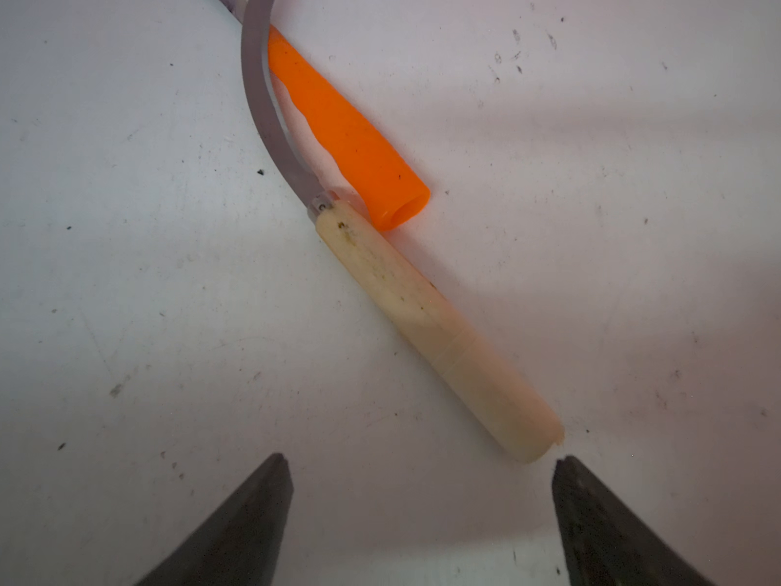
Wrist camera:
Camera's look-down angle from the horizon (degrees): 73°
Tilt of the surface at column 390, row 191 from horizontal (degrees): 10°
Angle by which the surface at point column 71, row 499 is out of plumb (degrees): 90°
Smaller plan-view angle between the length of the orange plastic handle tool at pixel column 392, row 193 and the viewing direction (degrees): 37°
